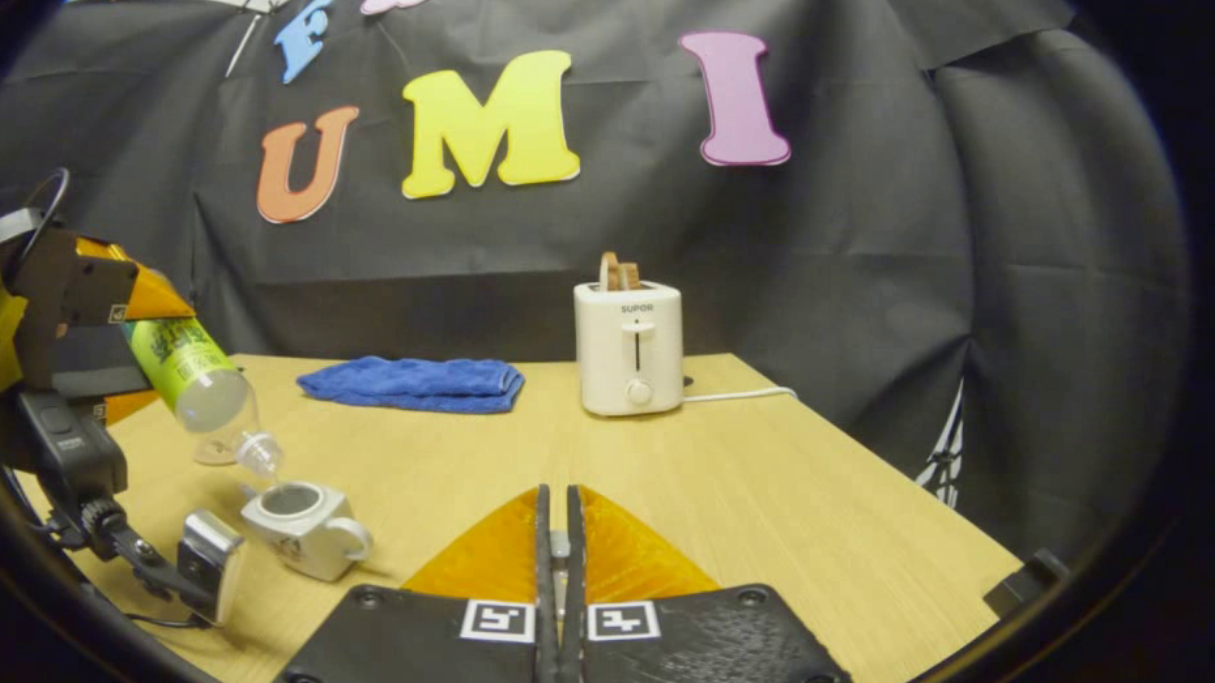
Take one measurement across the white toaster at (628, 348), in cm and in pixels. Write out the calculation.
Physical size ~ 12.8 cm
Edge pixels: (577, 350), (682, 346)
Size in pixels = sqrt((682 - 577)**2 + (350 - 346)**2) = 105 px
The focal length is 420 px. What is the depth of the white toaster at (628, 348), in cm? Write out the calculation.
Distance from the camera = focal length * physical size / size in pixels = 420 * 12.8 / 105 = 51.2 cm
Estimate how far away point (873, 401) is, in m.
0.60
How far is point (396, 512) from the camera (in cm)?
28.1
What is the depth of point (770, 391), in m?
0.52
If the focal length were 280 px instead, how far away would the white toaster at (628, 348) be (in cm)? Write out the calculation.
Distance from the camera = focal length * physical size / size in pixels = 280 * 12.8 / 105 = 34.1 cm
